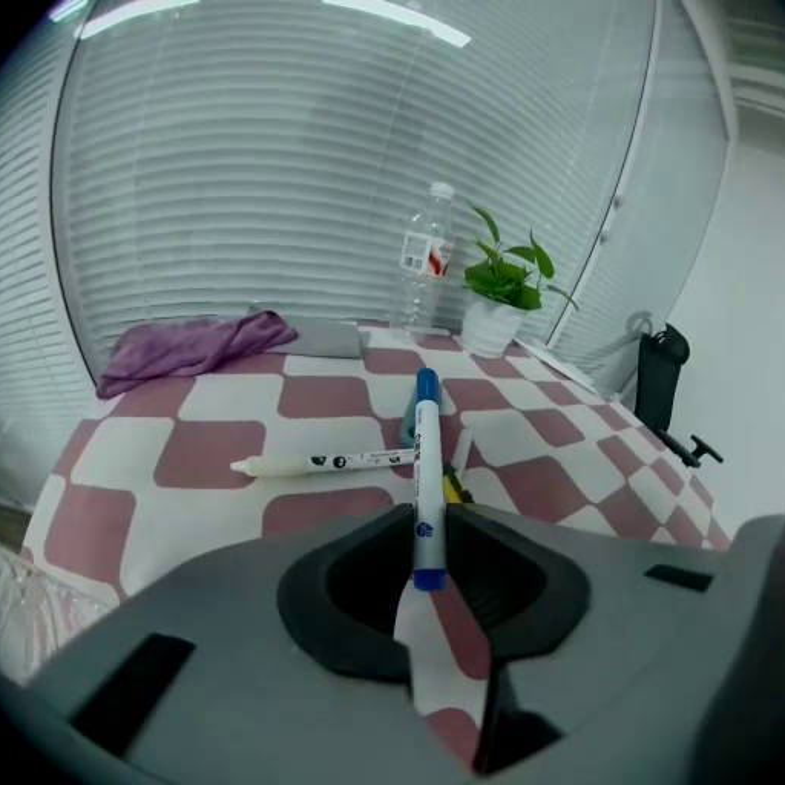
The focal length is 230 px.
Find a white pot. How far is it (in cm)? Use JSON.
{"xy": [492, 322], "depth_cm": 34.4}
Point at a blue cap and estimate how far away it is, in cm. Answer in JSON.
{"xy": [428, 578], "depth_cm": 9.2}
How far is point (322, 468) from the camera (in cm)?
14.8
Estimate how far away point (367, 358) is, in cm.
29.5
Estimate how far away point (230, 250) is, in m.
0.254
